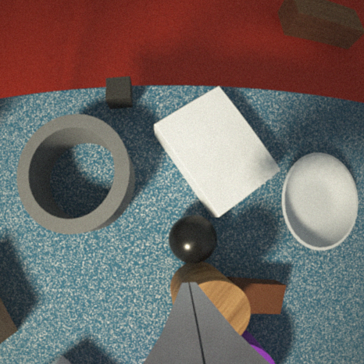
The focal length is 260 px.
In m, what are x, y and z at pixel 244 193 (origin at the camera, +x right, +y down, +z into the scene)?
(0.055, 0.010, 0.224)

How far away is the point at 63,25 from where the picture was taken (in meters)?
1.264

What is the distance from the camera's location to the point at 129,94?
236 millimetres

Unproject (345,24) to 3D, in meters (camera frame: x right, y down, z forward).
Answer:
(1.017, -0.966, 1.190)

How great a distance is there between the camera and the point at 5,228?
23.0cm

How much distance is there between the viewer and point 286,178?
0.237m

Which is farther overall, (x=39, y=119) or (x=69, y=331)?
(x=39, y=119)

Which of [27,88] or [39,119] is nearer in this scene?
[39,119]

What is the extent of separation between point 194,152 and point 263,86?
1.258 m

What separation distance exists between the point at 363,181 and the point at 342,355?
0.223m

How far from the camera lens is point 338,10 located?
120.4 centimetres

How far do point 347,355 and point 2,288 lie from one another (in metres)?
0.424

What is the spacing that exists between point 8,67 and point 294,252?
1651 millimetres

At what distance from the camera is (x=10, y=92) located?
3.874 feet

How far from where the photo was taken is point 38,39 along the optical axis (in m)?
1.239

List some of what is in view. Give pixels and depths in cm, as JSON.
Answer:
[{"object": "cube", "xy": [119, 92], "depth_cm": 23.5}, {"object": "cylinder", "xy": [216, 291], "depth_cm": 16.1}, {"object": "box", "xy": [216, 150], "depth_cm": 22.7}, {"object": "block", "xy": [261, 294], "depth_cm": 21.9}, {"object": "ball", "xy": [192, 239], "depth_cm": 20.4}, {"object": "bowl", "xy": [319, 200], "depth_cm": 25.9}]

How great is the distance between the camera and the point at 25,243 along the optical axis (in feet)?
0.754
